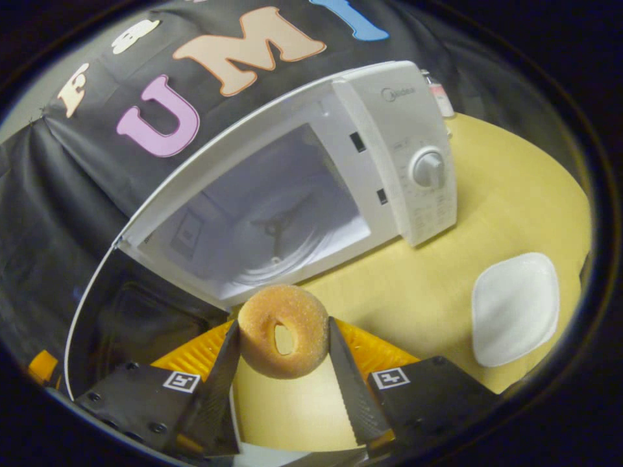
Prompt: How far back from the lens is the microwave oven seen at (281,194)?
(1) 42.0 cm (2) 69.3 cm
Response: (1) 42.0 cm

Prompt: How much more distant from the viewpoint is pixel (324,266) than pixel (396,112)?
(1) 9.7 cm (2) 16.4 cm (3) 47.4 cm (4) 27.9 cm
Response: (2) 16.4 cm

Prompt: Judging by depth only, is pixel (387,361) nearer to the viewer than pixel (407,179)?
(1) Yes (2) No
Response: (1) Yes

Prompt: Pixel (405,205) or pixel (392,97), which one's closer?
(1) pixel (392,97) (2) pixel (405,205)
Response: (1) pixel (392,97)

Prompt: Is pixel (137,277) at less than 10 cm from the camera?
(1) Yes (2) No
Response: (2) No

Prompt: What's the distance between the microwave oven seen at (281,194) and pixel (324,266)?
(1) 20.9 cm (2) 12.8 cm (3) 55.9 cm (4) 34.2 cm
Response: (1) 20.9 cm

